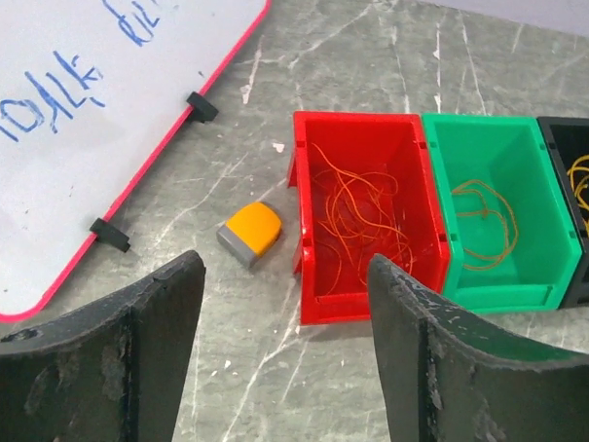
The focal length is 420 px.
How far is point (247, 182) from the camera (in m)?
0.428
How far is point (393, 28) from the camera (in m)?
0.542
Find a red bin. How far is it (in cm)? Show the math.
Pixel: (318, 306)
Endpoints: (299, 218), (439, 212)
Size in pixels = sqrt((439 - 299)^2 + (218 - 212)^2) = 140 px
Physical size: about 11.9 cm
Depth = focal length * physical size / size in pixels = 420 * 11.9 / 140 = 35.7 cm
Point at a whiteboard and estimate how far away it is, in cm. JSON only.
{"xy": [36, 101], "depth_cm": 31.2}
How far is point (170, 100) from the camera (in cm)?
39.8
